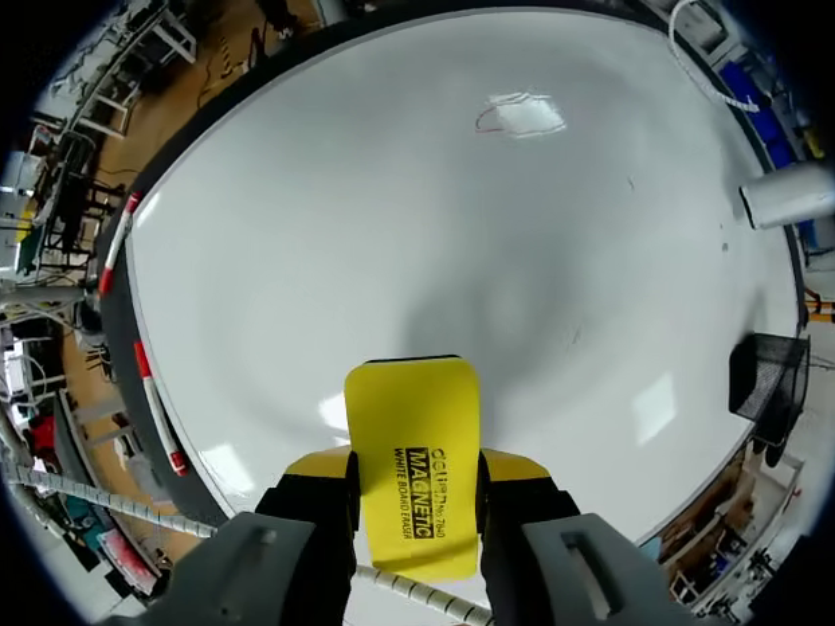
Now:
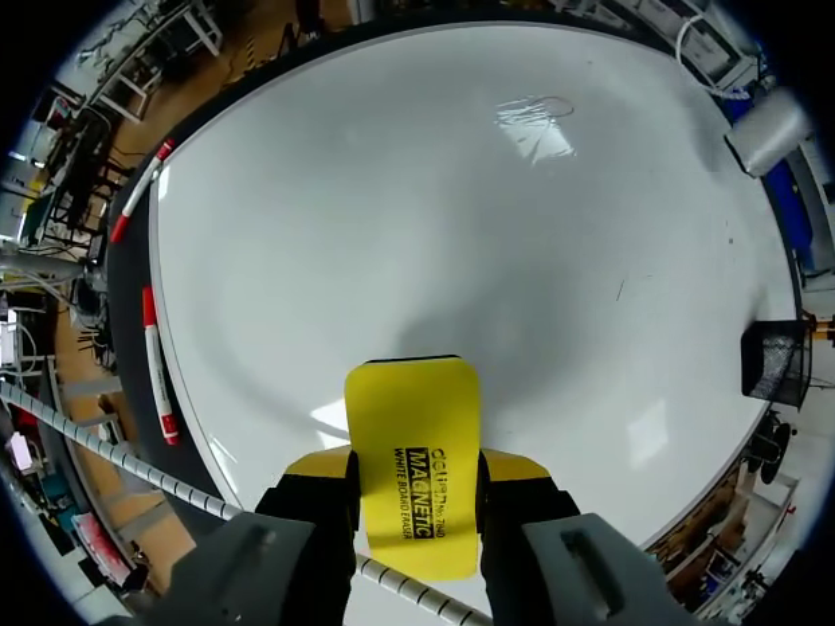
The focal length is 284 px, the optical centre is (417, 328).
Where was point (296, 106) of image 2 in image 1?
[237, 154]
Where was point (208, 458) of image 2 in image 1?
[209, 482]
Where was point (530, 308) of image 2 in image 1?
[472, 363]
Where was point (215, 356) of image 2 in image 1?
[203, 408]
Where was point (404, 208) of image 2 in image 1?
[341, 270]
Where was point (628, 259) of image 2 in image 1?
[592, 296]
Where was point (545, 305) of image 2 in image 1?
[489, 359]
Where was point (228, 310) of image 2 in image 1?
[207, 370]
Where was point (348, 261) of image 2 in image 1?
[296, 327]
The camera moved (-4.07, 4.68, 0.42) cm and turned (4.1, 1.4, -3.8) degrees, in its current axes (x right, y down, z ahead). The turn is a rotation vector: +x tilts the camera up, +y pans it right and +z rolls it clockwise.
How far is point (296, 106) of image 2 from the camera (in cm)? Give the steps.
Same point in image 1: (237, 154)
Lens distortion: too large to triangulate
Estimated depth ≈ 17.0 cm
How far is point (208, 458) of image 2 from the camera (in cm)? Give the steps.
Same point in image 1: (209, 482)
Lens distortion: too large to triangulate
Estimated depth ≈ 16.8 cm
